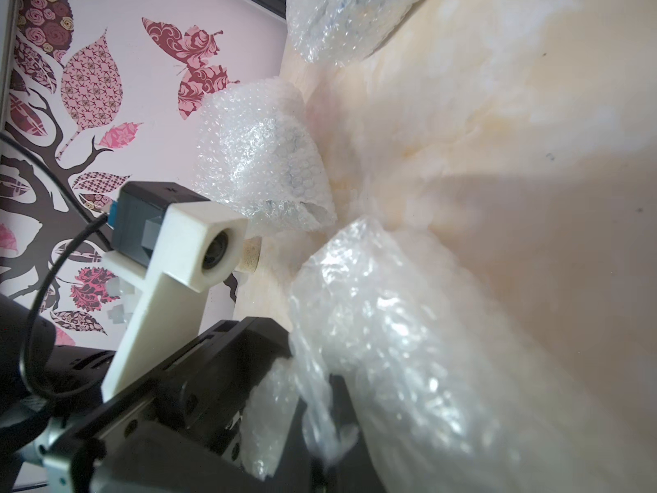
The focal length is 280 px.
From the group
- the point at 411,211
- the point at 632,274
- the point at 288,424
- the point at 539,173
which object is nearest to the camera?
the point at 632,274

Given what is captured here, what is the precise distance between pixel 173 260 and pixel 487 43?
0.18m

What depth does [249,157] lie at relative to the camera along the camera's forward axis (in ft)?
0.91

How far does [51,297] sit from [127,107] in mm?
371

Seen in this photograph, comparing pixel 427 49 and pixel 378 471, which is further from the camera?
pixel 427 49

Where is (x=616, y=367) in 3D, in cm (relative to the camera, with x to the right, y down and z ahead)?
(8.7, 3.4, 8.5)

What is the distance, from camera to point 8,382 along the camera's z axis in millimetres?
124

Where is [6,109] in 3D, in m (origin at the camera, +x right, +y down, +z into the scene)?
(-0.543, -0.214, 0.452)

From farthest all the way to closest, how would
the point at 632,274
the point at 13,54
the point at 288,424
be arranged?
the point at 13,54 > the point at 288,424 > the point at 632,274

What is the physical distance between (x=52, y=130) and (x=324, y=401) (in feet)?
2.23

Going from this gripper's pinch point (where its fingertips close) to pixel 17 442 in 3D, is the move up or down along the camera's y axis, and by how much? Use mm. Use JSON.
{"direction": "down", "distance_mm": 42}

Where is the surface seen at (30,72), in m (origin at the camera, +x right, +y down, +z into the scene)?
(-0.514, -0.279, 0.461)

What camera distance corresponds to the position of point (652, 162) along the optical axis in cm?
8.3

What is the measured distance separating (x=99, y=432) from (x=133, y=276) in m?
0.05

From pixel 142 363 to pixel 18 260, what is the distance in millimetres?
611

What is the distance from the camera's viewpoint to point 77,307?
1.791 ft

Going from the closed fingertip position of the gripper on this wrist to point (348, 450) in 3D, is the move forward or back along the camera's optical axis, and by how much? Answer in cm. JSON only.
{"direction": "back", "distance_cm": 3.2}

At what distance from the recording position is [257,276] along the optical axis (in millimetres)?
515

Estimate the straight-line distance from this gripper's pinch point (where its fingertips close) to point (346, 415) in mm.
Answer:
23

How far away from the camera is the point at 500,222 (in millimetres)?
121

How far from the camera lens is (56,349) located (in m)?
0.15

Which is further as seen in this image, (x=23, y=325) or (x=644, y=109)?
(x=23, y=325)

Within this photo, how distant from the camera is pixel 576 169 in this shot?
3.90 inches

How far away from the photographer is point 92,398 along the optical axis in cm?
14.3

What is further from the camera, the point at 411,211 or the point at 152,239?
the point at 411,211

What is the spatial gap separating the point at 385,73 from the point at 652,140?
0.594 ft

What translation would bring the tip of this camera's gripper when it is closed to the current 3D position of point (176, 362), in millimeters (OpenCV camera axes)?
(-72, 3, 35)
